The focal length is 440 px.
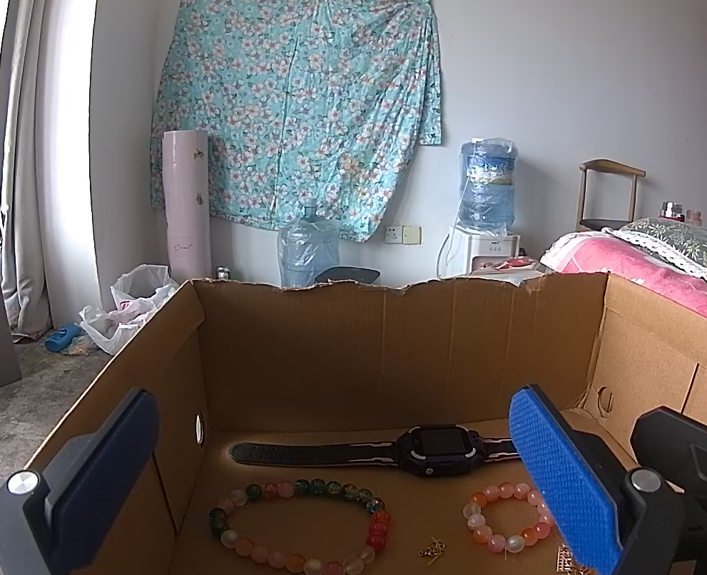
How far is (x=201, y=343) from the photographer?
0.320 m

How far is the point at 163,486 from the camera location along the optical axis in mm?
218

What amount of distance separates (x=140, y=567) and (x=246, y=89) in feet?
8.072

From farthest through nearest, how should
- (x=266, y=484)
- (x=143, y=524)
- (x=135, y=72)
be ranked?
(x=135, y=72) → (x=266, y=484) → (x=143, y=524)

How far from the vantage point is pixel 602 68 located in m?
2.099

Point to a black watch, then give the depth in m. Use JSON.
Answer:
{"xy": [431, 449], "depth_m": 0.304}

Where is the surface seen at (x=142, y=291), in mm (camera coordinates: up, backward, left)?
(-23, -2033, 1065)

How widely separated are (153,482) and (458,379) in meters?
0.246

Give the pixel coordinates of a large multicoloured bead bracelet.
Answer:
(297, 531)

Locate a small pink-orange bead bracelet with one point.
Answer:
(506,521)

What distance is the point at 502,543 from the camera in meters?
0.222

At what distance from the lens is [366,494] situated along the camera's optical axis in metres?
0.269

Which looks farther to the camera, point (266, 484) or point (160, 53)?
point (160, 53)

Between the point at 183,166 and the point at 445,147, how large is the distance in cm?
143.8

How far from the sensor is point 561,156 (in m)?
2.285

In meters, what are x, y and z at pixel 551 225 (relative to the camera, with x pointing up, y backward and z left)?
(0.362, -2.405, -1.180)

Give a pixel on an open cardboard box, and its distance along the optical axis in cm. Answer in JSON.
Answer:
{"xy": [360, 360], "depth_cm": 33.8}

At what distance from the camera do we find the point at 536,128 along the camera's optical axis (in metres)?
2.261

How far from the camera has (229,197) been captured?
2409 mm

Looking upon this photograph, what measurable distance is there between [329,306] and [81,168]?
182.7 cm

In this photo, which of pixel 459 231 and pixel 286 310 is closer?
pixel 286 310
